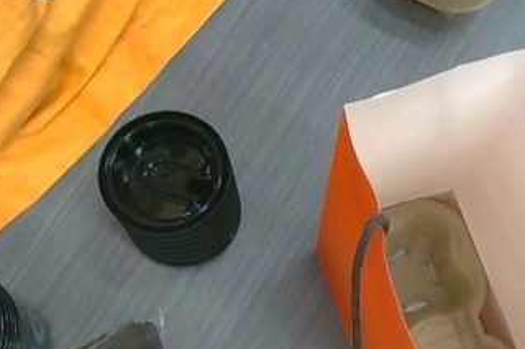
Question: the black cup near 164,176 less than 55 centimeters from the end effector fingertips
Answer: Yes

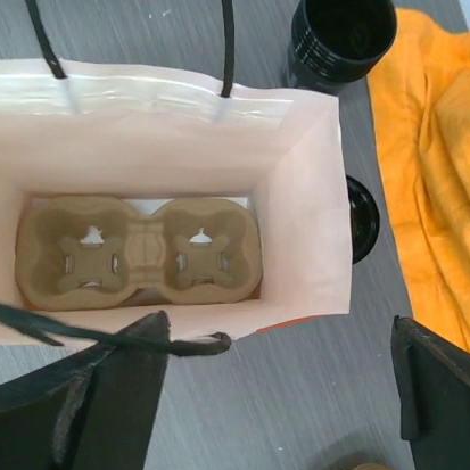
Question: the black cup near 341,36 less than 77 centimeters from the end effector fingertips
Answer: Yes

